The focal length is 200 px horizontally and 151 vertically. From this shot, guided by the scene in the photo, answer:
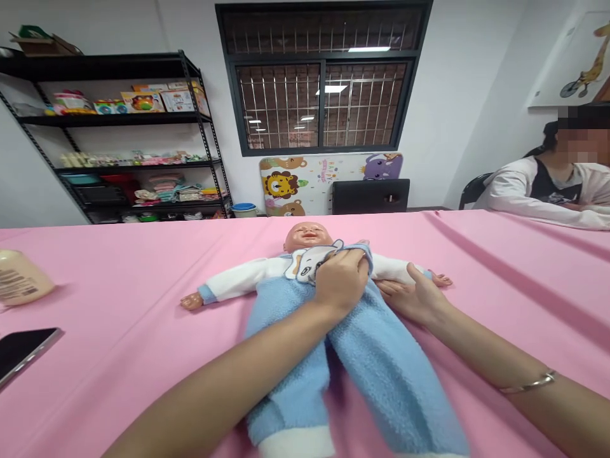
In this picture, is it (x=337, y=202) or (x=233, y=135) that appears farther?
(x=337, y=202)

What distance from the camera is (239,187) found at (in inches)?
87.69

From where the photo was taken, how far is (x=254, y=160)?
6.808ft

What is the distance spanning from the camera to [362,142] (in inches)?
93.13

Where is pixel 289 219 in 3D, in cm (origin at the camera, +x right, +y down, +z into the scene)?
(-5.9, -4.5, 75.7)

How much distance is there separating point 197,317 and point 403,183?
268.0cm

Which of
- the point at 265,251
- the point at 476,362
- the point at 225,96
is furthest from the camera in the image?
the point at 225,96

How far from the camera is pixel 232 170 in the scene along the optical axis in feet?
7.01

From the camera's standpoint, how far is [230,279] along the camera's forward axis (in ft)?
1.19

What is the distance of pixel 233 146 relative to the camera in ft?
6.62

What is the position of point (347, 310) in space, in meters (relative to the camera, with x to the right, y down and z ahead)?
(0.052, 0.132, 0.254)

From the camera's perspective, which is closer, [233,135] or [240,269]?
[240,269]

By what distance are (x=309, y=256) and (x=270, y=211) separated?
6.702ft

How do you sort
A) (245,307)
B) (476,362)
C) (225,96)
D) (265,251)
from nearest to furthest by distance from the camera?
(476,362) → (245,307) → (265,251) → (225,96)

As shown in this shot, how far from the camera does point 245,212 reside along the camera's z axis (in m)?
2.16

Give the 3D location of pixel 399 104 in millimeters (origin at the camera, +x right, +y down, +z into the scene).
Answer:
(905, -1586, 2026)

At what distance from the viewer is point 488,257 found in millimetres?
500

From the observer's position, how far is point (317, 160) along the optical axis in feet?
7.18

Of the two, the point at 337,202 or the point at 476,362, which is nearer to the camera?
the point at 476,362

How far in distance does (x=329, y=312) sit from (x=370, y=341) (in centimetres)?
5.7

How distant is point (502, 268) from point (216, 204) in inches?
88.46

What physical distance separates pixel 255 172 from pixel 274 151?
35.3 cm

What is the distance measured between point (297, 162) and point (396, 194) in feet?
4.39
